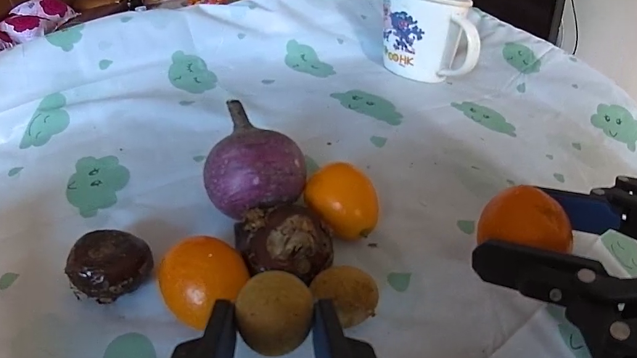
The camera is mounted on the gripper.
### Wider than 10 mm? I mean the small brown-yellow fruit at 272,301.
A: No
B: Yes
B: Yes

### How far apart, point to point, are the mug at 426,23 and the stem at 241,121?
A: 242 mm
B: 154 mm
A: 242 mm

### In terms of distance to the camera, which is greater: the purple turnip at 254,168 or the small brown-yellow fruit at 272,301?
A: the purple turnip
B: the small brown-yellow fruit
A: the purple turnip

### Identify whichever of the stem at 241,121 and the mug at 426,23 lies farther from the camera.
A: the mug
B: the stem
A: the mug

